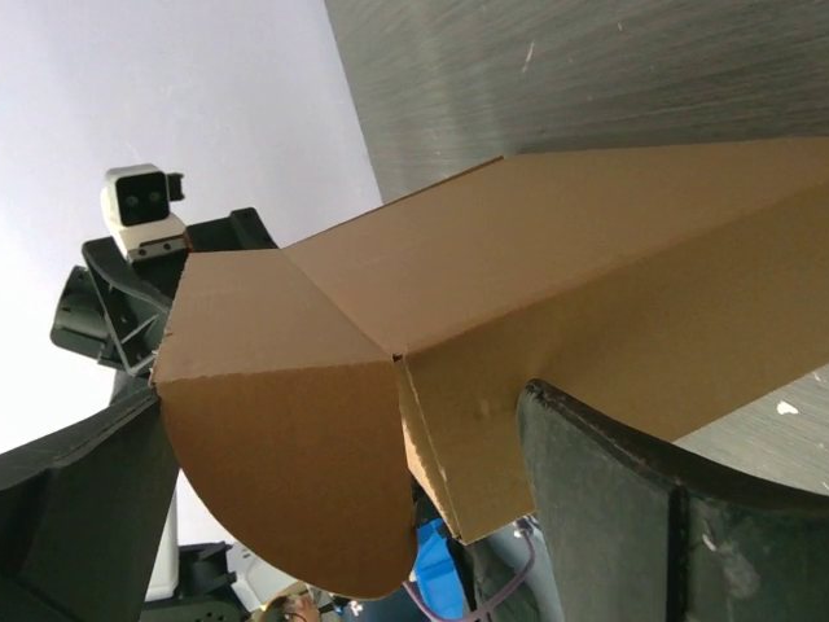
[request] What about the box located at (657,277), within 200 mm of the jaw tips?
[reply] yes
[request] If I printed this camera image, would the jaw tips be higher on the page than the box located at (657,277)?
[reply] no
